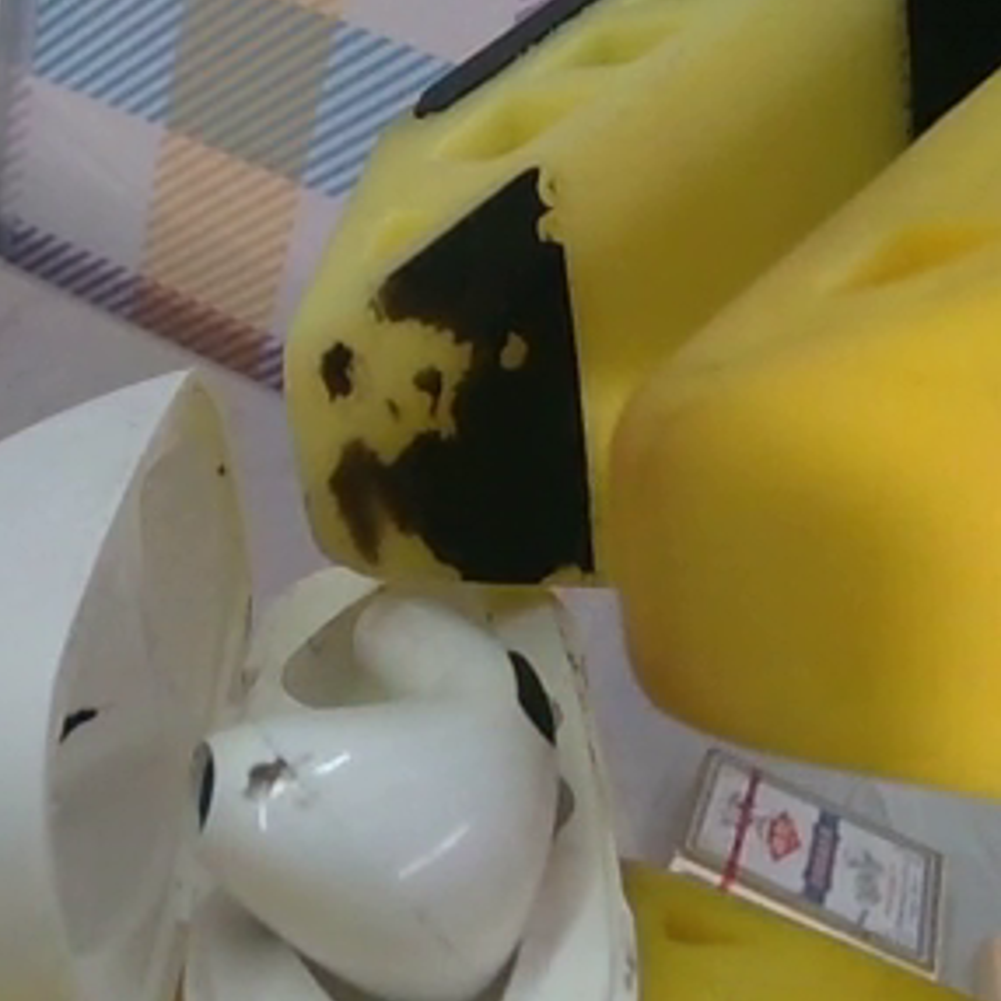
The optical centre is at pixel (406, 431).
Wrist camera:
Identify the white earbud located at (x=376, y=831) and give its position relative to the camera as x, y, z in centimeters, using the axes x forward, y left, z up.
Answer:
(5.4, 0.1, -1.6)
